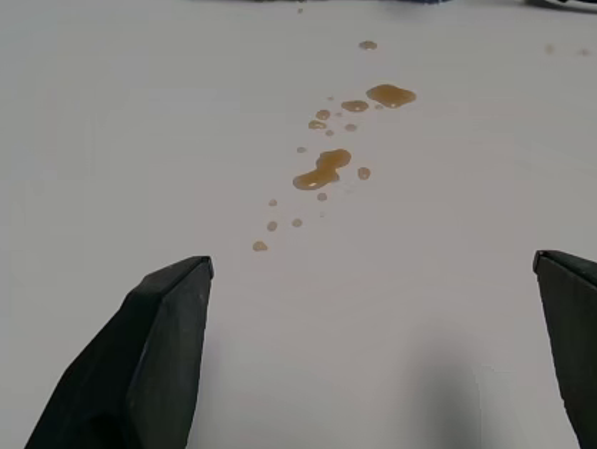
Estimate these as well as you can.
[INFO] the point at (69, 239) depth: 22.4 centimeters
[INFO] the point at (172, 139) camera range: 25.9 centimeters
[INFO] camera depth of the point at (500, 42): 30.3 centimeters
